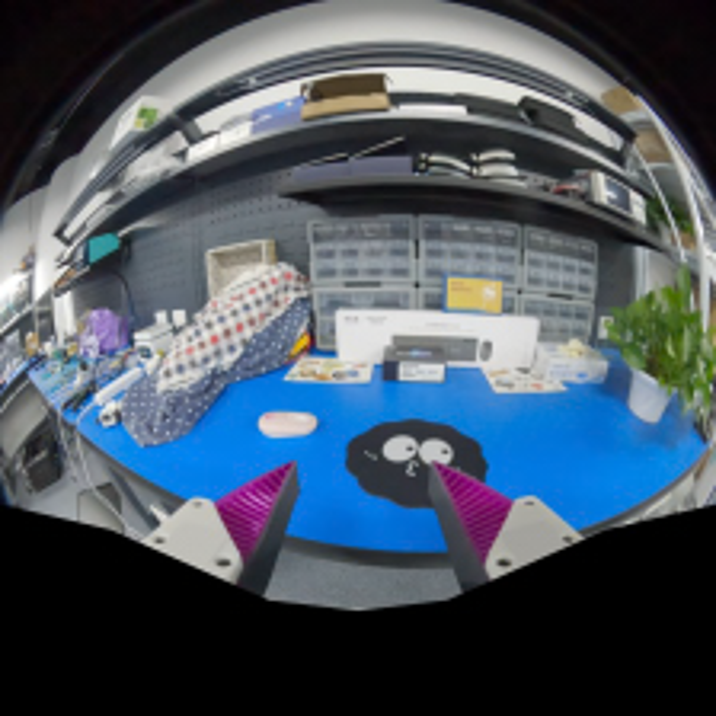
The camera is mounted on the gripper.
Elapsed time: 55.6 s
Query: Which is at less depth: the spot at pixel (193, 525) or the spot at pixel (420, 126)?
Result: the spot at pixel (193, 525)
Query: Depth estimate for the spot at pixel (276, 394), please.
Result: roughly 606mm
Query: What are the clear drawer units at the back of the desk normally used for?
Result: Storing and sorting small items.
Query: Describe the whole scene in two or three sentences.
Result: A bright blue desk stands in a cluttered workspace, with a computer mouse, a dark mat with a cartoon face, patterned cloth and a potted plant on it. Behind it are clear drawer units, boxes and dark shelves holding assorted items. Two gripper fingers with purple ridged parts reach in from the bottom.
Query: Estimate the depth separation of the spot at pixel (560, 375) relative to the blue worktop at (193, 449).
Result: roughly 167mm
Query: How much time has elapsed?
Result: The elapsed time is 55.6 seconds.
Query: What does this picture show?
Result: It shows a wide, fisheye view of a two-fingered gripper facing a blue desk with various objects, with storage drawers and shelves behind.
